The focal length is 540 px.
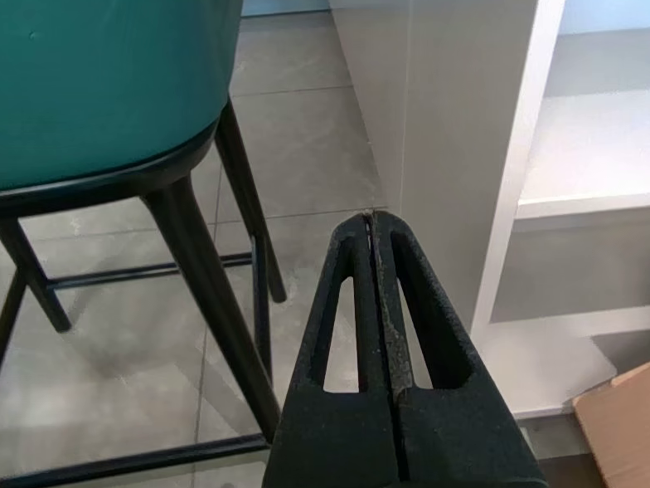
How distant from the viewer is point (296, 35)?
1.885 m

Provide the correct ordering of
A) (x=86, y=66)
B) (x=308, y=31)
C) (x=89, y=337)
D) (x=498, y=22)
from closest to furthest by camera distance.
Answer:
(x=86, y=66) → (x=498, y=22) → (x=89, y=337) → (x=308, y=31)

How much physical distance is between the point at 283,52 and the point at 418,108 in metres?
1.232

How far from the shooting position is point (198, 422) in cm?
81.7

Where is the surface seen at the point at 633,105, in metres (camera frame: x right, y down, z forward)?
(0.316, -0.141, 0.544)

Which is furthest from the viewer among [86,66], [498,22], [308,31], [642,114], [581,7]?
[308,31]

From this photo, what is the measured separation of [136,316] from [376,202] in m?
0.553

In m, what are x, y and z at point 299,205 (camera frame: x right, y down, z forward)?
(-0.058, -0.087, 1.202)

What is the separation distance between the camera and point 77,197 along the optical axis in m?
0.367

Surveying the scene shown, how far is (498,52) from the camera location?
39.3cm

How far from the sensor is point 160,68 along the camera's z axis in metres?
0.326

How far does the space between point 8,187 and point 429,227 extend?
0.488 m

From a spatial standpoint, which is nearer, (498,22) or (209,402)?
(498,22)

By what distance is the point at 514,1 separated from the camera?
35.6cm

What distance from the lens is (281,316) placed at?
0.968m

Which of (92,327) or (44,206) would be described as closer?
(44,206)

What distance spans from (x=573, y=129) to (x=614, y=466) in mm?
367

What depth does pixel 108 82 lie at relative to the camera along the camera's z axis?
1.015 feet

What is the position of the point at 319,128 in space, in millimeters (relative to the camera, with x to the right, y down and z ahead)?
(-16, -310, 1439)

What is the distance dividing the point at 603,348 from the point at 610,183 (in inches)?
14.28

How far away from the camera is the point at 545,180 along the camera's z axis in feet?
1.507

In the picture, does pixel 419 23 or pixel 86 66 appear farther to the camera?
pixel 419 23

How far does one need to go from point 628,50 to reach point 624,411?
427 millimetres
